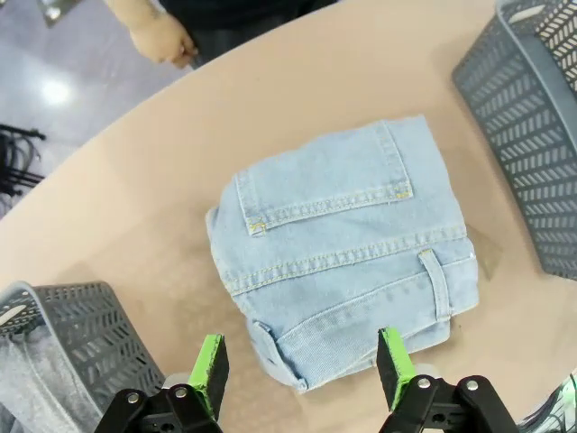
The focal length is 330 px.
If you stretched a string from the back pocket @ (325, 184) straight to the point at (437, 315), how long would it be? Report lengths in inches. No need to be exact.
approximately 5 inches

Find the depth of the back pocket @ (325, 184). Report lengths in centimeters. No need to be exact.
approximately 23 centimeters

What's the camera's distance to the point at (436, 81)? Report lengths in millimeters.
approximately 317 millimeters

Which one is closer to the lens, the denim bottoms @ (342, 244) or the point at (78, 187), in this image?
the denim bottoms @ (342, 244)

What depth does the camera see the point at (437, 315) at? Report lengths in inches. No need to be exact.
approximately 9 inches

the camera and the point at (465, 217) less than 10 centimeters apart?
no

